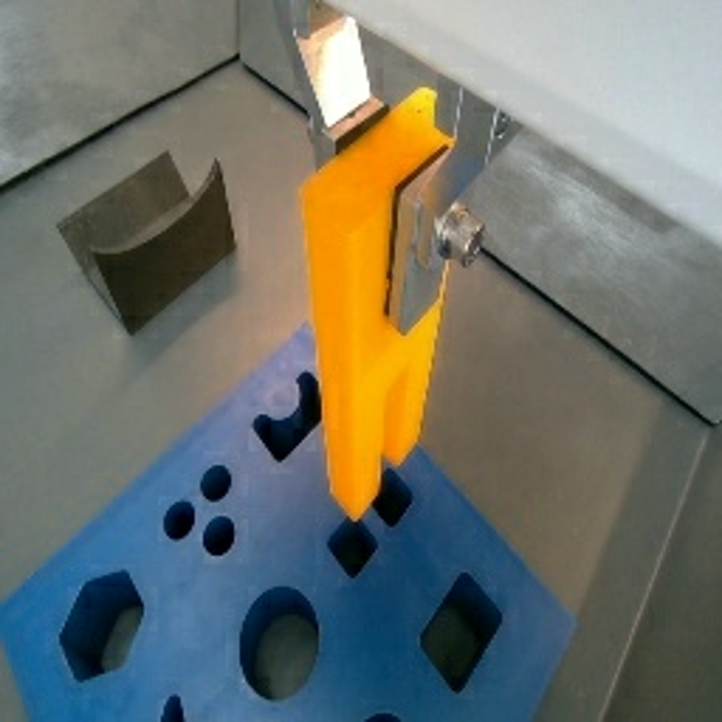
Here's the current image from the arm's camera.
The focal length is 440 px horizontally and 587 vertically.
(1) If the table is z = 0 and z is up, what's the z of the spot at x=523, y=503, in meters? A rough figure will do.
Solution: 0.00 m
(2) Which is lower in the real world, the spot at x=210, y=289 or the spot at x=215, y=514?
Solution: the spot at x=210, y=289
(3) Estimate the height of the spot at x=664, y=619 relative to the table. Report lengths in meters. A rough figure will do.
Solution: 0.02 m
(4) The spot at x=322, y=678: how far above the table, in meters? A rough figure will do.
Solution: 0.05 m
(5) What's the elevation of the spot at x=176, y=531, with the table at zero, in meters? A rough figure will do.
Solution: 0.04 m
